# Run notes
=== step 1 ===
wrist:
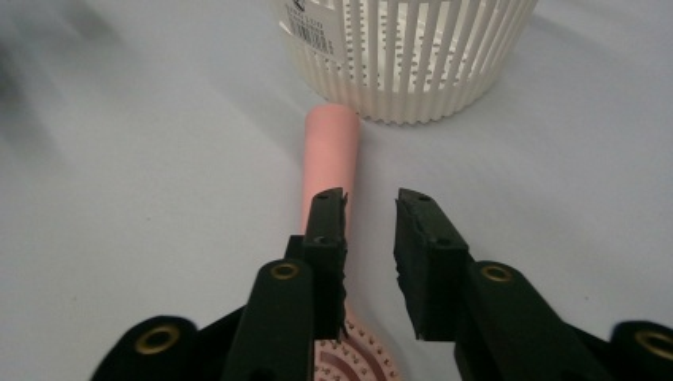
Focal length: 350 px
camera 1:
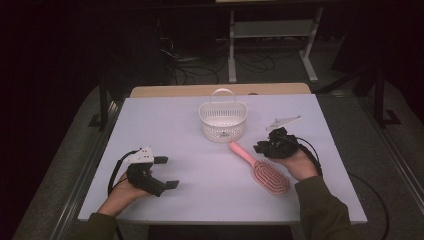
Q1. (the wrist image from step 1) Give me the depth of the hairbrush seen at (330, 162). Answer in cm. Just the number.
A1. 16.6

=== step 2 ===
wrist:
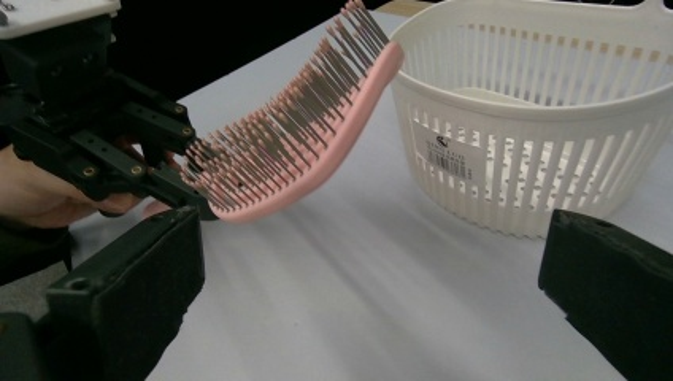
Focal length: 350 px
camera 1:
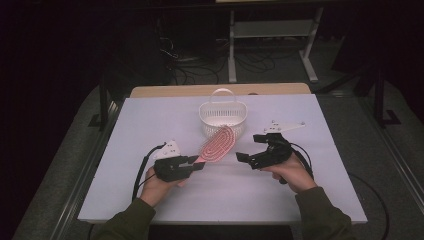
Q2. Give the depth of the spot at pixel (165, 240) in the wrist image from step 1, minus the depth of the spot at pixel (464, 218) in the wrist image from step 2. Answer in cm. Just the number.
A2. -4.5

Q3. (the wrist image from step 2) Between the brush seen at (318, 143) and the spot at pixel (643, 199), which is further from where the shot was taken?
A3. spot at pixel (643, 199)

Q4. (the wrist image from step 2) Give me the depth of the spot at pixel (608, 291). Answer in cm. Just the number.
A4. 7.1

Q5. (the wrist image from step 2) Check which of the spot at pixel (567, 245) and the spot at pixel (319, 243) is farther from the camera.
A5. spot at pixel (319, 243)

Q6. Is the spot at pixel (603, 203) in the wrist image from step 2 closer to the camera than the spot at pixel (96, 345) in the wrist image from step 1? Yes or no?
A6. No

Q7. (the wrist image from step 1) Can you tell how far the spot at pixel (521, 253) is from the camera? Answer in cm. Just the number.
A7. 16.4

